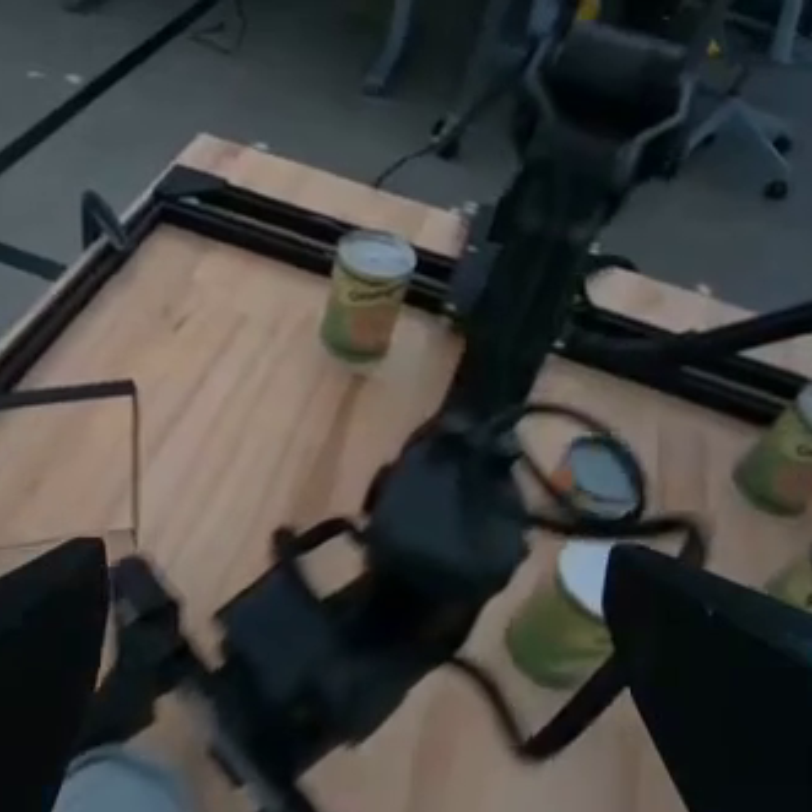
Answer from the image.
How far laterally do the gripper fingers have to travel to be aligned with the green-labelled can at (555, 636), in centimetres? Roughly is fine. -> Right 15 cm.
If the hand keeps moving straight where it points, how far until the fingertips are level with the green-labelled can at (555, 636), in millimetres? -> ~343 mm.
